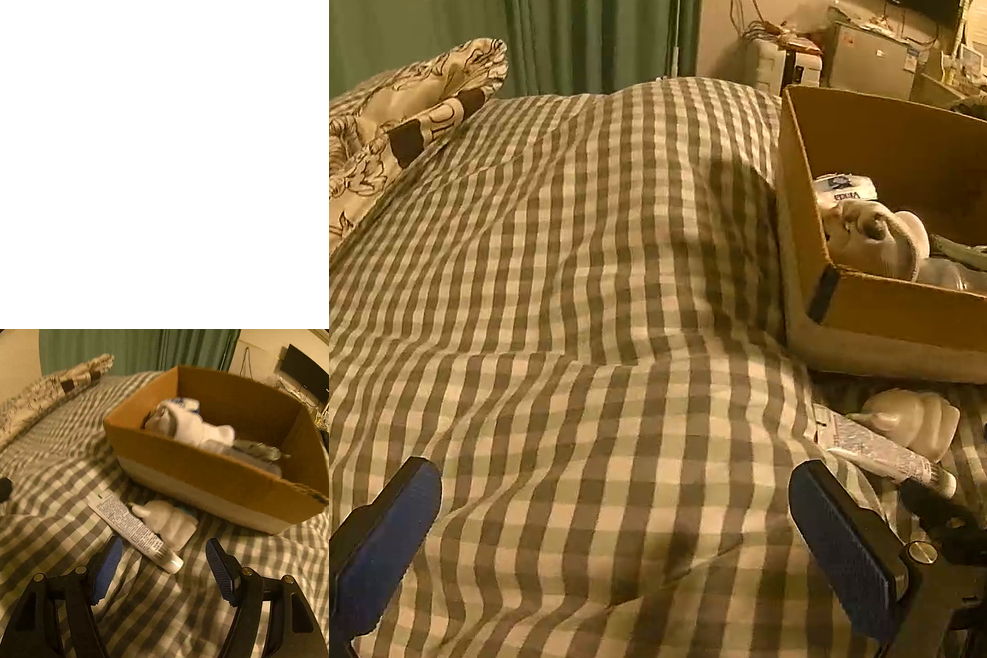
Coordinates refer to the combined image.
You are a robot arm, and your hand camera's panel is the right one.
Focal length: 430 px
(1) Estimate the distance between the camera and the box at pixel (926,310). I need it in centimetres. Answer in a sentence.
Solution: The range from the camera to the box at pixel (926,310) is 17.9cm.
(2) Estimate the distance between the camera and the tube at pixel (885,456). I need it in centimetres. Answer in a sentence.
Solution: The range from the camera to the tube at pixel (885,456) is 19.5cm.
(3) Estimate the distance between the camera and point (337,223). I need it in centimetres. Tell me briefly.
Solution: The range from the camera to point (337,223) is 27.1cm.
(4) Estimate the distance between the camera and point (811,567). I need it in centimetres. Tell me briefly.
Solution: The range from the camera to point (811,567) is 12.7cm.
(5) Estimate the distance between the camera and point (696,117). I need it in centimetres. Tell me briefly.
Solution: The range from the camera to point (696,117) is 32.7cm.
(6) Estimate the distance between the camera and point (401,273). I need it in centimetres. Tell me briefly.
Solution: The range from the camera to point (401,273) is 30.0cm.
